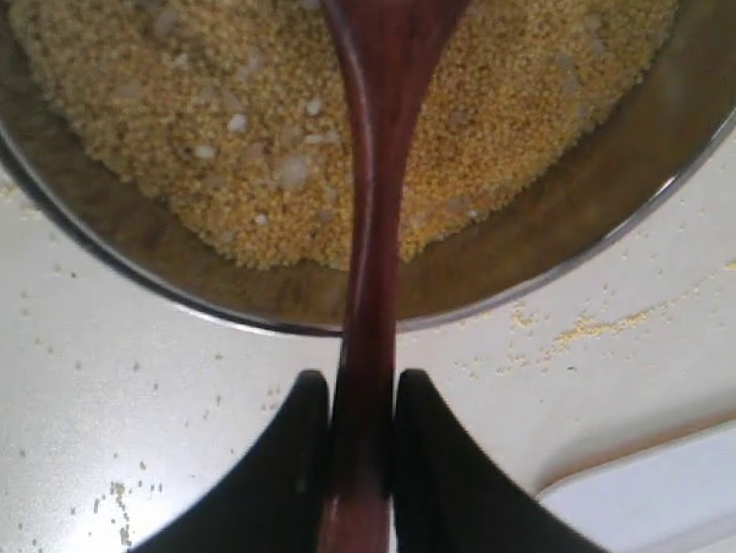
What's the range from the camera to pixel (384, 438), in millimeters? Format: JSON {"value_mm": 104}
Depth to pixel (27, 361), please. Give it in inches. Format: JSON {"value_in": 7.7}
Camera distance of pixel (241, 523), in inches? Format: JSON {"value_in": 2.7}
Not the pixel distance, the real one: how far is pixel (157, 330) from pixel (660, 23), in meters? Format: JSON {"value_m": 0.167}
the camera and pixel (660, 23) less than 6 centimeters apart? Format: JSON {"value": false}
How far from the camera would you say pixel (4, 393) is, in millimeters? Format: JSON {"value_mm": 200}
